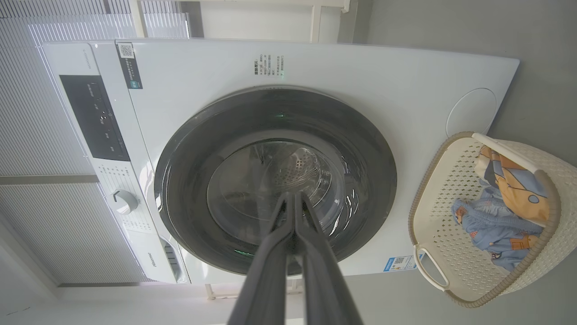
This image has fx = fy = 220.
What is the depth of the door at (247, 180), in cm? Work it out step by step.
True size ≈ 43.5 cm
Endpoints: (156, 194), (394, 160)
Size in pixels = √((394 - 156)² + (194 - 160)²) = 240 px
Distance from the camera = focal length · true size / size in pixels = 220 · 43.5 / 240 = 39.9 cm
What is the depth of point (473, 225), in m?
0.409
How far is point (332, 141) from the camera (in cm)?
38.1
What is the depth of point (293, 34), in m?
1.050
